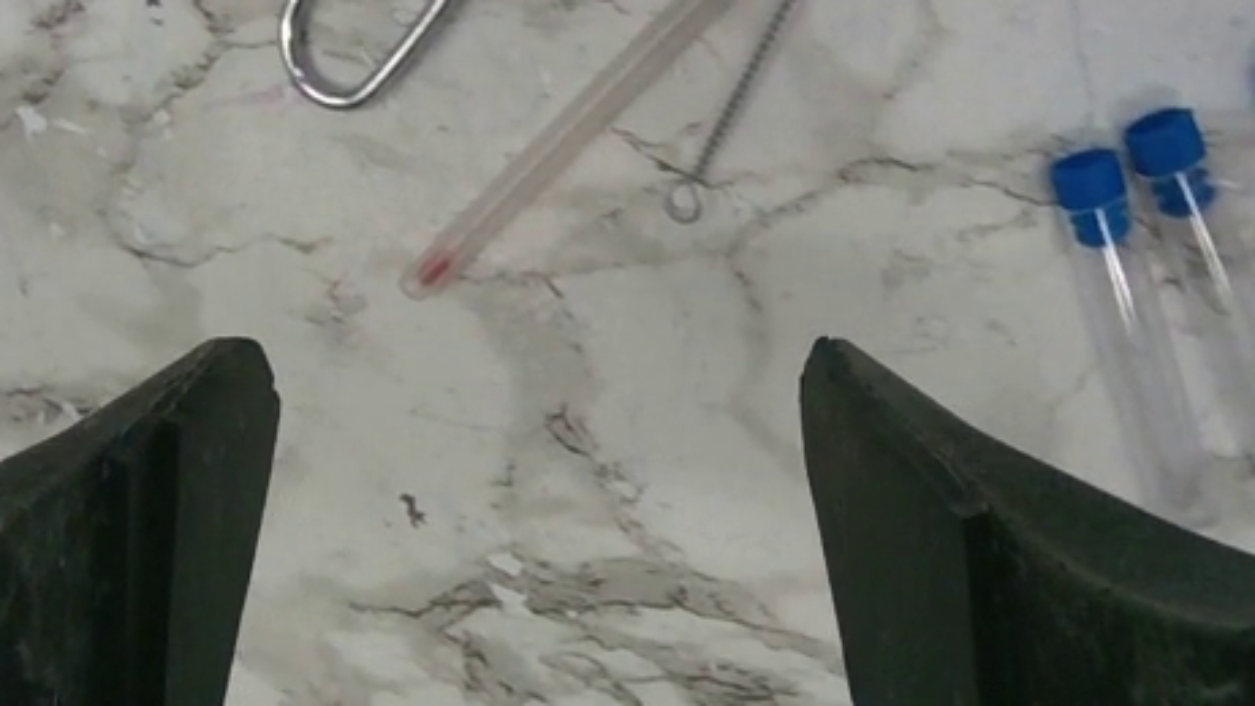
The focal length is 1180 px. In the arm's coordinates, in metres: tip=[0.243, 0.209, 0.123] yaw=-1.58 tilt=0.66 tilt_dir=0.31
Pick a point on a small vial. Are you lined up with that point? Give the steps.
Small vial: pixel (1196, 234)
Spot straight below the gripper: (671, 180)
Offset right in the image ≈ 0.104 m
Offset up in the image ≈ -0.006 m
Image right, in the arm's axes = (cos(yaw), sin(yaw)) = (cos(-1.58), sin(-1.58)) = (-0.009, -1.000)
Image up, in the arm's axes = (-sin(yaw), cos(yaw)) = (1.000, -0.009)
Move = offset right · image right + offset up · image up = 0.104 · (-0.009, -1.000) + (-0.006) · (1.000, -0.009) = (-0.007, -0.104) m
Goal = tip + move = (0.243, 0.209) + (-0.007, -0.104) = (0.236, 0.105) m
Distance to move = √((-0.007)² + (-0.104)²) = 0.104 m
Lined up (within 0.02 m)? 0.104 ≥ 0.02, so no
